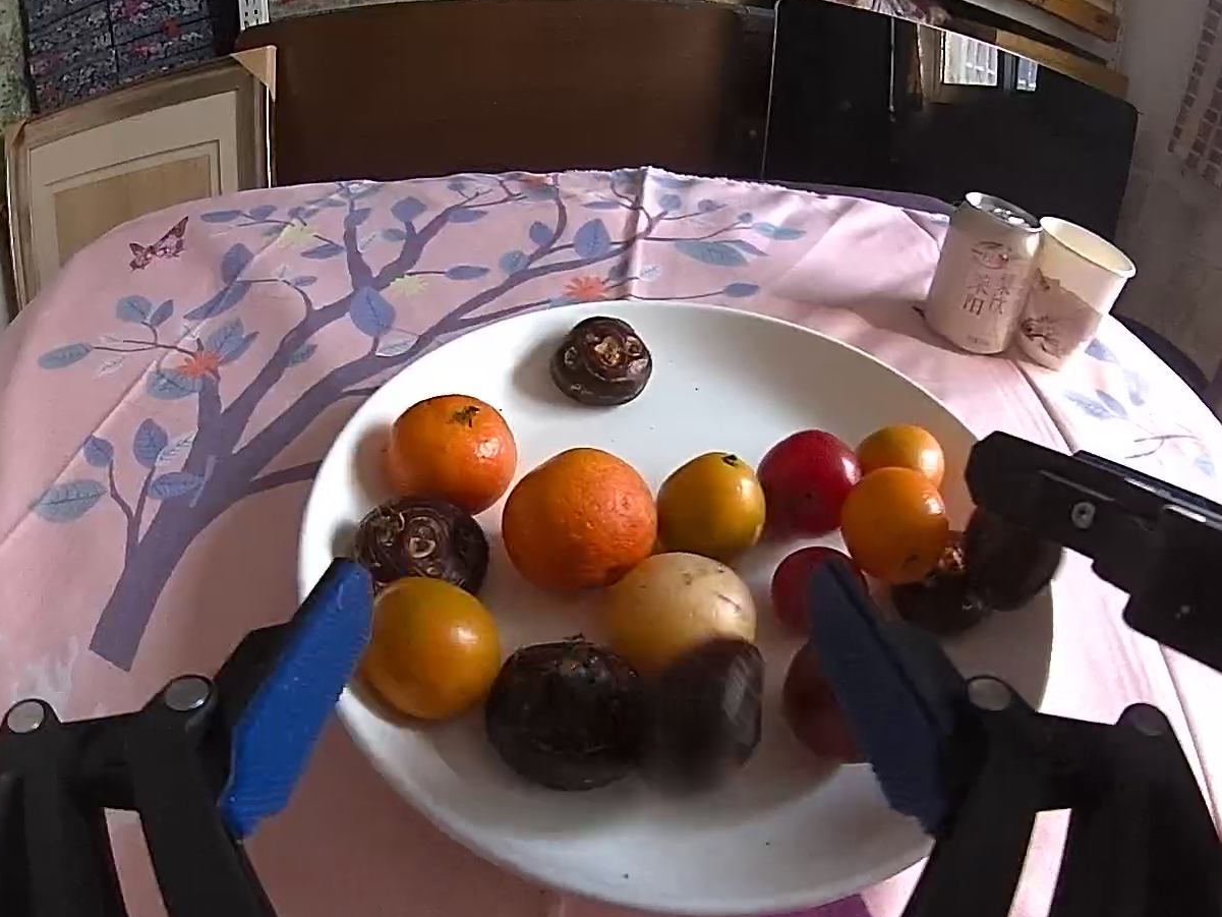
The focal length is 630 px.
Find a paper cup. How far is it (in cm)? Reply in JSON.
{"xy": [1084, 272], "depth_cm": 28.4}
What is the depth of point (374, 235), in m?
0.413
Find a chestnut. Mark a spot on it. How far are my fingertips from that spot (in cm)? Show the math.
Where the fingertips would meet: pixel (585, 565), depth ≈ 13.1 cm
Chestnut: pixel (603, 363), depth ≈ 26.6 cm
Ahead = object depth - fingertip depth = 26.6 - 13.1 = 13.5 cm
Right of the fingertips ≈ 0.8 cm
Down from the fingertips ≈ -5.1 cm
Distance = √(ahead² + right² + down²) = √(13.5² + 0.8² + (-5.1)²) = 14.5 cm
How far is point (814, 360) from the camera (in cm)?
28.1
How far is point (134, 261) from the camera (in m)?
0.394
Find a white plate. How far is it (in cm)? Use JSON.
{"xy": [796, 833], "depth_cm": 12.9}
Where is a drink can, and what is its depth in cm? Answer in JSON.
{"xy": [988, 253], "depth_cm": 30.7}
